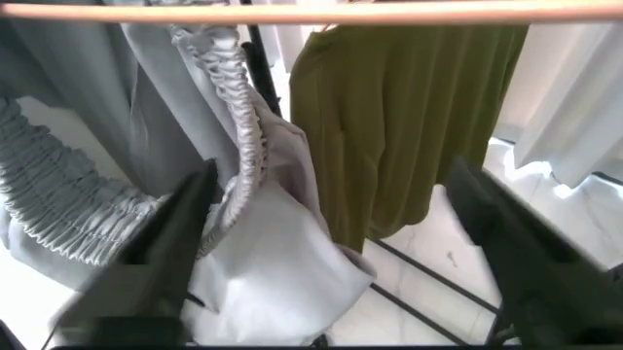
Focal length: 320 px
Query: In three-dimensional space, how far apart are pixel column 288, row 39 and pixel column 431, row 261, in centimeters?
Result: 121.5cm
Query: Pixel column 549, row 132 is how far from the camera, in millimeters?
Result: 1037mm
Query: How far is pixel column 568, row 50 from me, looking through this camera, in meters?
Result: 0.889m
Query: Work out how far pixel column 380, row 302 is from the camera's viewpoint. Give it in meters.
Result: 1.000m
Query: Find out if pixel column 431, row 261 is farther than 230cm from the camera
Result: No
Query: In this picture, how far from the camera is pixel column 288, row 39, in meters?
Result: 1.568m
